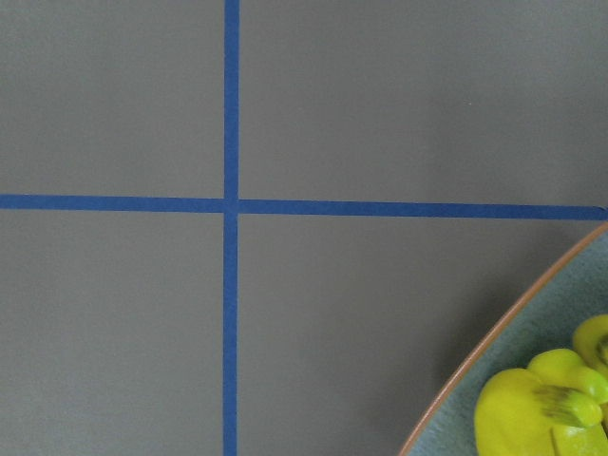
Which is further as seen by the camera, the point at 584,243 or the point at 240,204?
the point at 240,204

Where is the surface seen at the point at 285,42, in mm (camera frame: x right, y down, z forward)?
(-13, -129, 302)

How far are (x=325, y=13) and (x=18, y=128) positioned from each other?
224mm

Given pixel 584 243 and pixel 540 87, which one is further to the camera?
pixel 540 87

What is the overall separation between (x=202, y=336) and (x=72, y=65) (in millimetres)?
207

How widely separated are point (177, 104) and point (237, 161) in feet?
0.18

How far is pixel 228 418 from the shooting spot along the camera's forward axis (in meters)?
0.32

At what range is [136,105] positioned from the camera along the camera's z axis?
0.989 ft

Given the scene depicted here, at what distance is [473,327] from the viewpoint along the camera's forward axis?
12.55 inches

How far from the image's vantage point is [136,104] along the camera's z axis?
30.2cm

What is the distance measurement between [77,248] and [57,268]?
20mm

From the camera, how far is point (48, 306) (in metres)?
0.31

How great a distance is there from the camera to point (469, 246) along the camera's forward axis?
0.32 m

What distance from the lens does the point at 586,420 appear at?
198mm

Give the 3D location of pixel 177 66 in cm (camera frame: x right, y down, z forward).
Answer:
(-8.7, -11.2, 30.1)

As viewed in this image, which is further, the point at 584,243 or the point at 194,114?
the point at 194,114

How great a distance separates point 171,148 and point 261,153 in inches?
2.45

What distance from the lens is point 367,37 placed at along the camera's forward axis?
0.30 meters

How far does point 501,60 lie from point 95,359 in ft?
1.16

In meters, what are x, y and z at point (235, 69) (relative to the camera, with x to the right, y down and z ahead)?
(-0.047, -0.110, 0.302)

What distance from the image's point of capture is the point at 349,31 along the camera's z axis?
303mm
